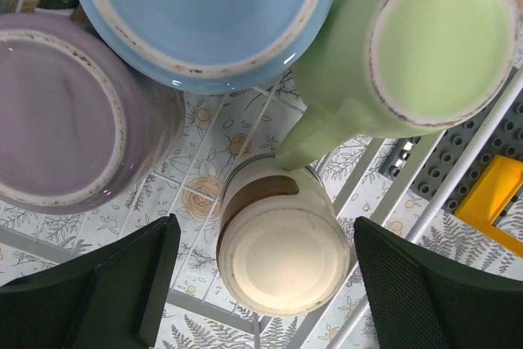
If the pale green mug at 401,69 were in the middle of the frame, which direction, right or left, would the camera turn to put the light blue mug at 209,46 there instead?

left

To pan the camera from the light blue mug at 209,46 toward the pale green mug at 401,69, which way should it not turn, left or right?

left

